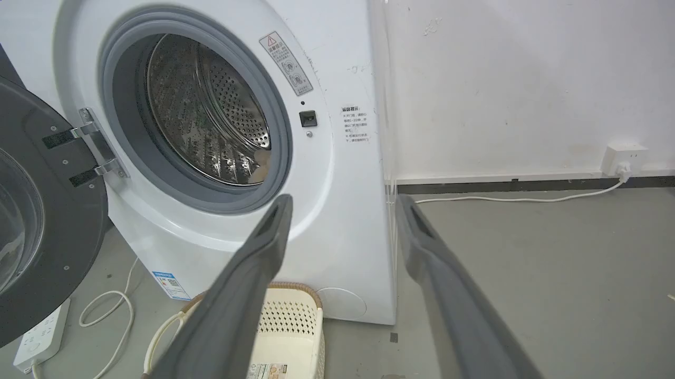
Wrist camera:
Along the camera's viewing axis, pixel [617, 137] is 72.4 cm out.
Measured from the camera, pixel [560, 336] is 48.7 cm away.
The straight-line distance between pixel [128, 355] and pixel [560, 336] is 97.0 cm.
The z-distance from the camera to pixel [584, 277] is 57.5 cm.
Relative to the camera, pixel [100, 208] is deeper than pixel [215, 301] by 40.5 cm.
